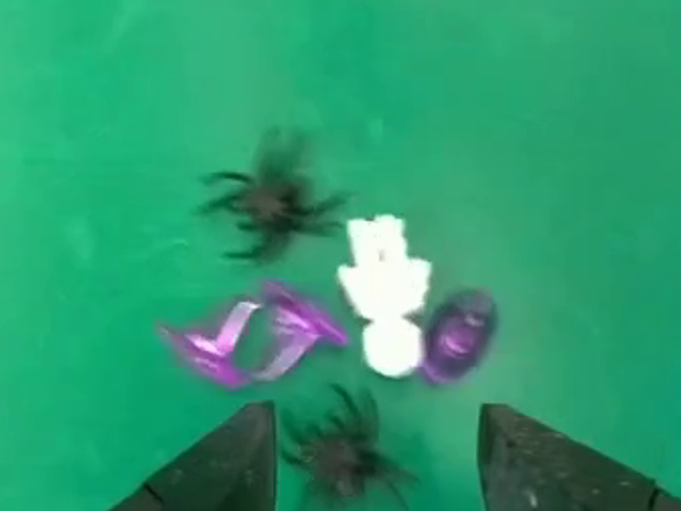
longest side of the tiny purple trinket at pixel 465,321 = 24 mm
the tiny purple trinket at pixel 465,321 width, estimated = 14 mm
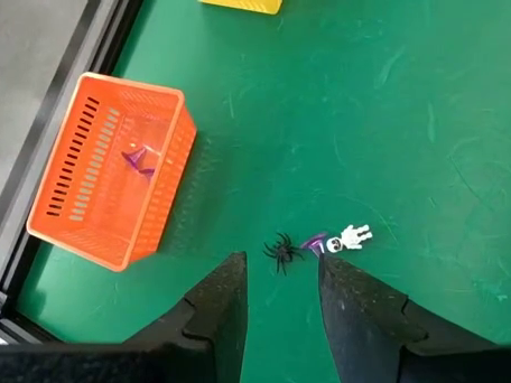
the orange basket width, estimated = 114 mm
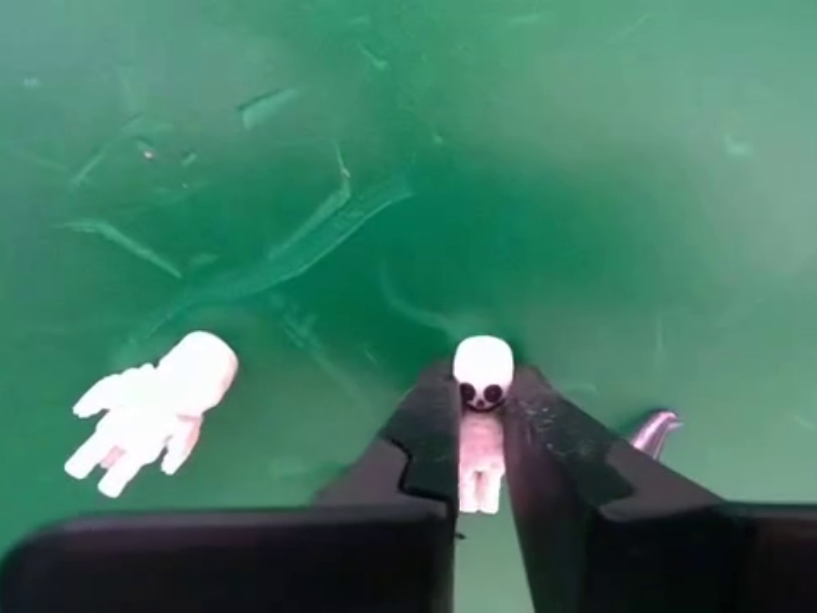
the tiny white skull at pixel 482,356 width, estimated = 11 mm
